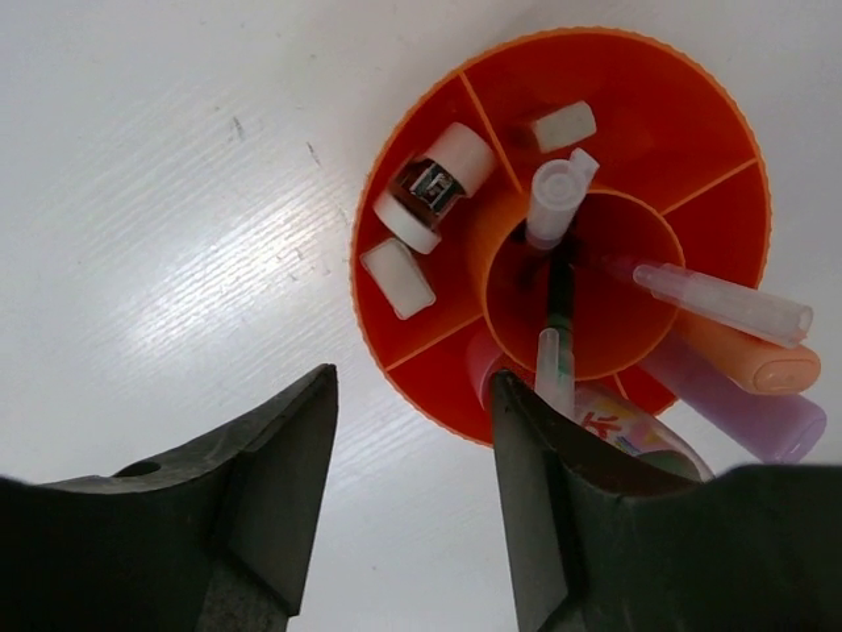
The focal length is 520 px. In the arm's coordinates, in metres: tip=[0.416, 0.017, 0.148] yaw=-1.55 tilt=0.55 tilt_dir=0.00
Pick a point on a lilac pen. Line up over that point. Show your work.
Lilac pen: at (779, 428)
Going straight down, the gripper lands at: (415, 322)
Gap right in the image ≈ 0.107 m
Gap up in the image ≈ -0.013 m
Image right, in the arm's axes = (cos(yaw), sin(yaw)) = (cos(-1.55), sin(-1.55)) = (0.021, -1.000)
Image up, in the arm's axes = (-sin(yaw), cos(yaw)) = (1.000, 0.021)
Move = gap right × image right + gap up × image up = 0.107 × (0.021, -1.000) + (-0.013) × (1.000, 0.021) = (-0.011, -0.107) m
New position = tip + move = (0.416, 0.017) + (-0.011, -0.107) = (0.405, -0.090) m
Distance to move = √((-0.011)² + (-0.107)²) = 0.108 m
Already lined up (within 0.02 m)? 0.108 ≥ 0.02, so no
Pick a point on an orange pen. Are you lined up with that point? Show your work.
Orange pen: at (761, 368)
Going straight down, the gripper lands at: (415, 322)
Gap right in the image ≈ 0.093 m
Gap up in the image ≈ 0.009 m (measured parallel to the ground, though from here the point appears below the landing spot)
Image right, in the arm's axes = (cos(yaw), sin(yaw)) = (cos(-1.55), sin(-1.55)) = (0.021, -1.000)
Image up, in the arm's axes = (-sin(yaw), cos(yaw)) = (1.000, 0.021)
Move = gap right × image right + gap up × image up = 0.093 × (0.021, -1.000) + 0.009 × (1.000, 0.021) = (0.011, -0.093) m
New position = tip + move = (0.416, 0.017) + (0.011, -0.093) = (0.427, -0.076) m
Distance to move = √(0.011² + (-0.093)²) = 0.094 m
Lined up (within 0.02 m)? 0.094 ≥ 0.02, so no
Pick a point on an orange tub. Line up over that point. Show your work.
Orange tub: at (679, 191)
Going straight down, the gripper lands at: (415, 322)
Gap right in the image ≈ 0.091 m
Gap up in the image ≈ 0.049 m
Image right, in the arm's axes = (cos(yaw), sin(yaw)) = (cos(-1.55), sin(-1.55)) = (0.021, -1.000)
Image up, in the arm's axes = (-sin(yaw), cos(yaw)) = (1.000, 0.021)
Move = gap right × image right + gap up × image up = 0.091 × (0.021, -1.000) + 0.049 × (1.000, 0.021) = (0.051, -0.090) m
New position = tip + move = (0.416, 0.017) + (0.051, -0.090) = (0.467, -0.073) m
Distance to move = √(0.051² + (-0.090)²) = 0.103 m
Already lined up (within 0.02 m)? 0.103 ≥ 0.02, so no
